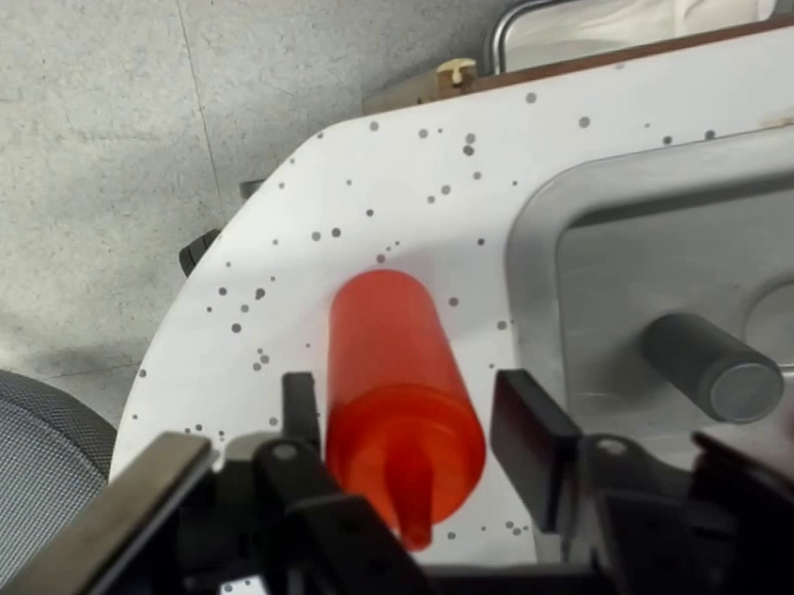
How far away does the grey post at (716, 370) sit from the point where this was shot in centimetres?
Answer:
In this image, the depth of the grey post at (716, 370) is roughly 23.8 cm.
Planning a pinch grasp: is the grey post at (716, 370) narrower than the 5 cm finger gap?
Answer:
Yes.
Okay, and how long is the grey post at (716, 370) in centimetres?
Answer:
The object referred to as the grey post at (716, 370) is roughly 5.9 cm long.
